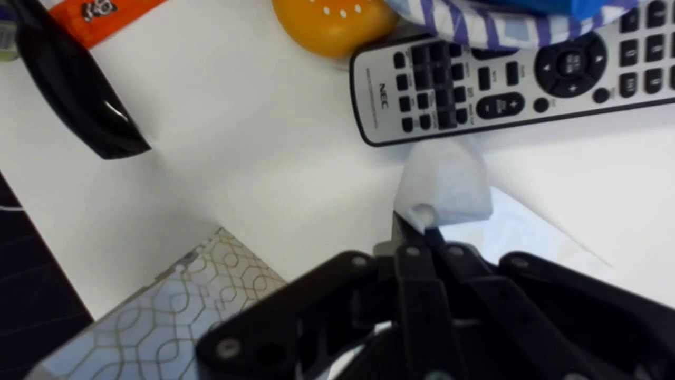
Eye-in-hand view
Which half of the photo should I crop off to keep the white tissue, left or right? Format: JSON
Answer:
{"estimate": "left"}
If the photo were flipped upside down, which of the remote or the white tissue would end up nearer the bottom edge? Format: JSON
Answer:
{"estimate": "the remote"}
